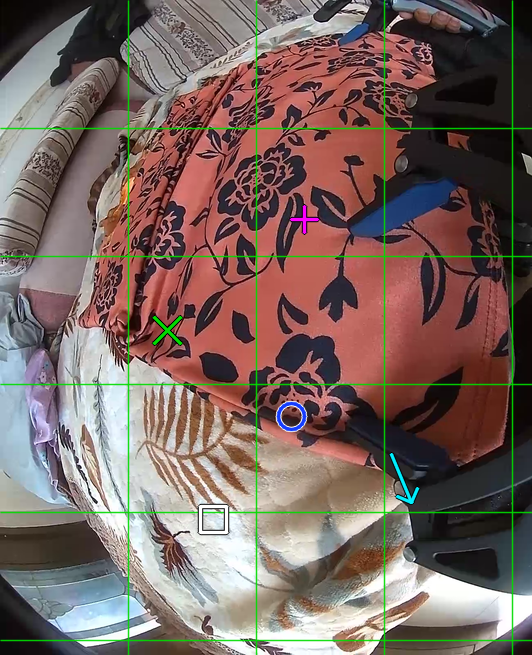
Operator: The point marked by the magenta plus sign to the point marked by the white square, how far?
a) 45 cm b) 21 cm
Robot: b
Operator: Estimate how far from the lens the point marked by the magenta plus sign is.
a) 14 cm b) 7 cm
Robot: a
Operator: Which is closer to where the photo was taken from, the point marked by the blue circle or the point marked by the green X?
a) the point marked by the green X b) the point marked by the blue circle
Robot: b
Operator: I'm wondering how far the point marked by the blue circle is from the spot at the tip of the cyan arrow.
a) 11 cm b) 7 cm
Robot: b
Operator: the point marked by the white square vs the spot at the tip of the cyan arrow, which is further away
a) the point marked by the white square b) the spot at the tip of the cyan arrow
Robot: a
